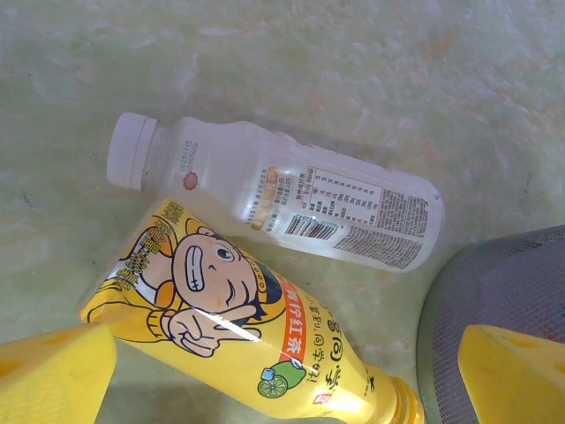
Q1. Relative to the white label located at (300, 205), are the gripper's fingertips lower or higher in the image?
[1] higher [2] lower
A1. [2] lower

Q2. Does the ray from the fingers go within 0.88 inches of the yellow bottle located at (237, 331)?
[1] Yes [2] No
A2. [2] No

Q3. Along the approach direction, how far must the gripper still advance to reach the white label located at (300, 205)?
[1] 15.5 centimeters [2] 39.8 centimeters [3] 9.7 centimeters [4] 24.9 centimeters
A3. [3] 9.7 centimeters

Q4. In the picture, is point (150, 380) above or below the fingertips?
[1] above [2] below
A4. [2] below

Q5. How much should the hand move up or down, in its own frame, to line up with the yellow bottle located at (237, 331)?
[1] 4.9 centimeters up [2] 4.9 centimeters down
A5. [2] 4.9 centimeters down

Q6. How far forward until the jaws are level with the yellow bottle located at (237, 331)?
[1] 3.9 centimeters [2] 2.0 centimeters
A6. [1] 3.9 centimeters

